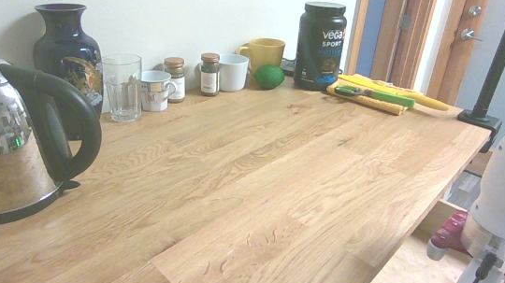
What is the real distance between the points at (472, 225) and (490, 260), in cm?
4.2
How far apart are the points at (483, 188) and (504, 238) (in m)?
0.060
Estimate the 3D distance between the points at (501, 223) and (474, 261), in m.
0.067
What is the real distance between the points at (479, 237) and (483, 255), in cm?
2.2
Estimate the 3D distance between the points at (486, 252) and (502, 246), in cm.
2.2
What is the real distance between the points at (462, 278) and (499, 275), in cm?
5.0
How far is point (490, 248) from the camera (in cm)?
44.0
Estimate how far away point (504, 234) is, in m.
0.426
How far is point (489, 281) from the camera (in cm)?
43.3
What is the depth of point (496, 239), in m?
0.433
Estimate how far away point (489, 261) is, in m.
0.438
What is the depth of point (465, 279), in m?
0.435
